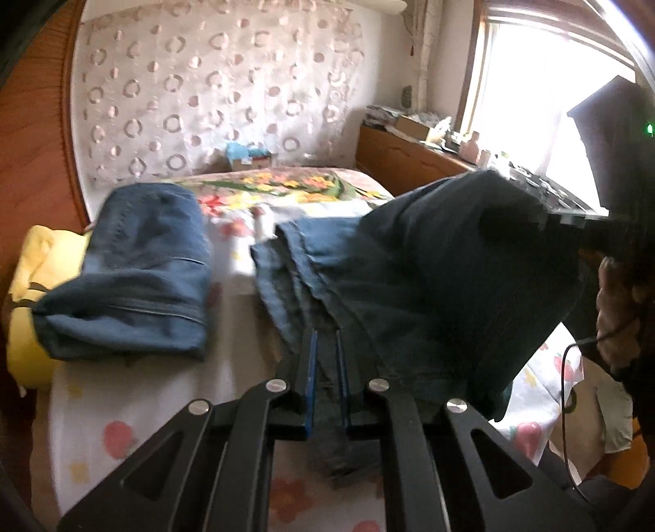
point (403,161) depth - 167.9cm
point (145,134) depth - 123.3cm
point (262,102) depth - 151.8cm
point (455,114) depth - 149.3cm
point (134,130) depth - 116.4cm
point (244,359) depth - 19.5cm
